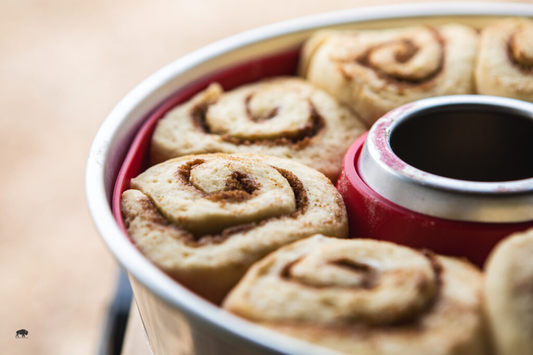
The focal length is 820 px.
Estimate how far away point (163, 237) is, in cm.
27.4
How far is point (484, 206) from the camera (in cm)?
26.5
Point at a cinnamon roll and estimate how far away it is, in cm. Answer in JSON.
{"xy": [226, 214], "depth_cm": 27.8}
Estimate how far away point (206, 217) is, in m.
0.277
